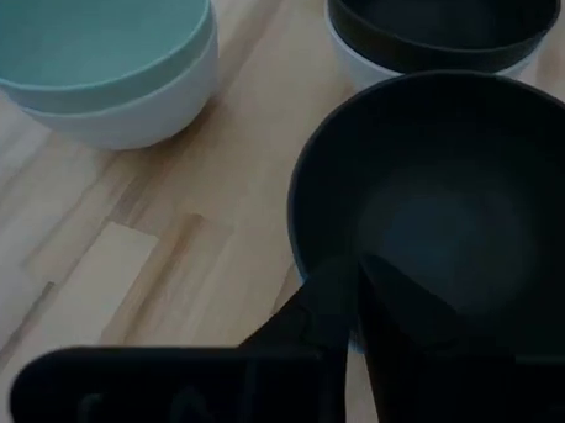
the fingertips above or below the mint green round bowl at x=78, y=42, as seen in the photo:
below
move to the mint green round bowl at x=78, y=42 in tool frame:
19.9 centimeters left / 7.0 centimeters up / 23.3 centimeters forward
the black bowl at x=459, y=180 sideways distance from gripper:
7.0 centimeters right
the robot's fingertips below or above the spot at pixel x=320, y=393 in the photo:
above
